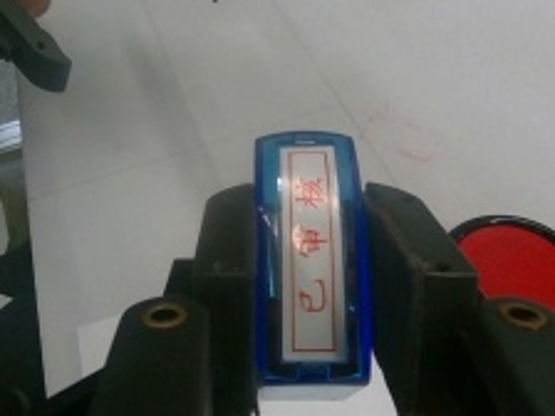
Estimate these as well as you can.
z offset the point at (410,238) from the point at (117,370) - 2.3 cm
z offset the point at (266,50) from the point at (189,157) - 5.5 cm
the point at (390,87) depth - 34.8 cm
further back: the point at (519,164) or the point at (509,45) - the point at (509,45)
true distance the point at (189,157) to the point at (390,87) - 13.6 cm
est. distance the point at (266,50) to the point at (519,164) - 18.2 cm
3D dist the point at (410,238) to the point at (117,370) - 4.6 cm
